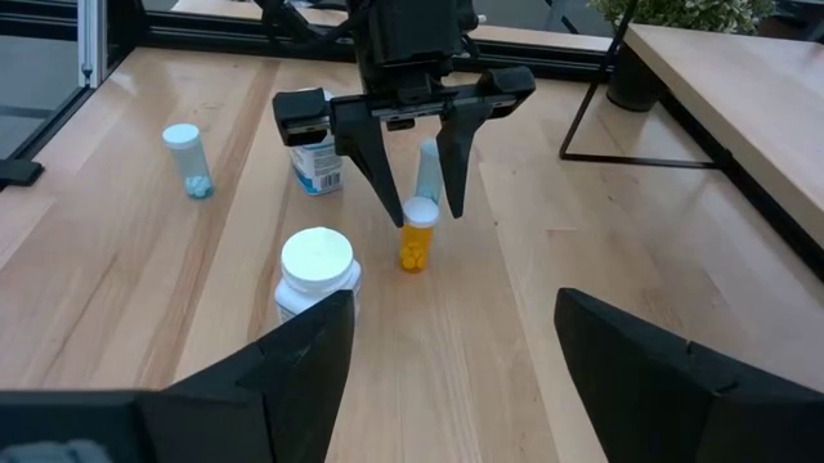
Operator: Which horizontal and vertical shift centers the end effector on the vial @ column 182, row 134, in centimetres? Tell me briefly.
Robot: Approximately 19.4 cm to the left and 1.5 cm up.
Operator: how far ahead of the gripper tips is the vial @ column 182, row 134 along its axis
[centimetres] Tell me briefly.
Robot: Something like 23.6 cm.
